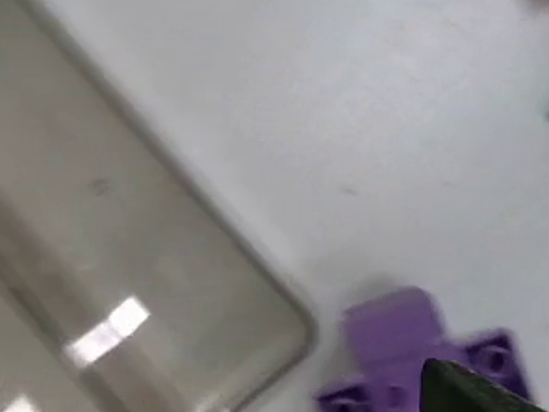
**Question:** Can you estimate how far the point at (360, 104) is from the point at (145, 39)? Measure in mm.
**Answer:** ~100 millimetres

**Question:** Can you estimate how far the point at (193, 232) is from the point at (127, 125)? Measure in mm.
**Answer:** ~57 millimetres

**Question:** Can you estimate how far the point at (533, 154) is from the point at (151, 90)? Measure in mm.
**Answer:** ~166 millimetres

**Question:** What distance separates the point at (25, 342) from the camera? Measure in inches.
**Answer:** ~13.0 inches

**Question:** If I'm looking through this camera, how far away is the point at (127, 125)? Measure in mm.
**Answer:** ~330 millimetres

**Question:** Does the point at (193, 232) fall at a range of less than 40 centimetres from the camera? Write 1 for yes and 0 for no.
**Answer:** 1

